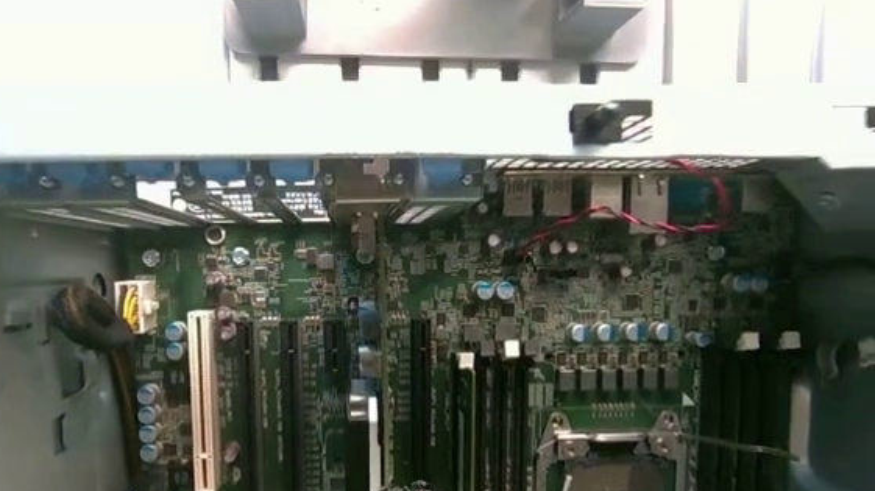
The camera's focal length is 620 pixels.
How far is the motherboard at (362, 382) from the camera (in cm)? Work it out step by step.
Physical span ≈ 28.3 cm
Edges: (139, 382), (719, 383)
Span in the image = √((719 − 139)² + (383 − 382)²) = 580 px
Depth = focal length × physical span / span in the image = 620 × 28.3 / 580 = 30.3 cm
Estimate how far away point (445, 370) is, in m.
0.30
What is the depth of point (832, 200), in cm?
22.8
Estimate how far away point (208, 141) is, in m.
0.14
